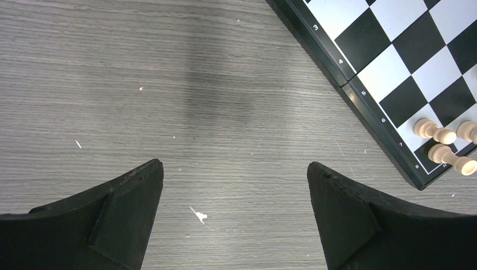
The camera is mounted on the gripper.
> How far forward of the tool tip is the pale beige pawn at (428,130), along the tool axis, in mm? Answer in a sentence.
In the gripper's forward direction, the gap from the tips to the pale beige pawn at (428,130) measures 47 millimeters.
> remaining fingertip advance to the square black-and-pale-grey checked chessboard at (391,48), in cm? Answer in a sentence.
In the gripper's forward direction, the gap from the tips to the square black-and-pale-grey checked chessboard at (391,48) measures 8.3 centimeters.
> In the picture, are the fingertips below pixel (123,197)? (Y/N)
N.
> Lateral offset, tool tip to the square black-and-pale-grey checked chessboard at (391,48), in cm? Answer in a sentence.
Laterally, the square black-and-pale-grey checked chessboard at (391,48) lies away from the gripper tips by 11.6 centimeters right.
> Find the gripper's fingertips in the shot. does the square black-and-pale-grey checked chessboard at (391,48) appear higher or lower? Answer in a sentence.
In the shot, the square black-and-pale-grey checked chessboard at (391,48) appears higher than the gripper's fingertips.
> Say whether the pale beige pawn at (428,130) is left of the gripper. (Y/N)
N
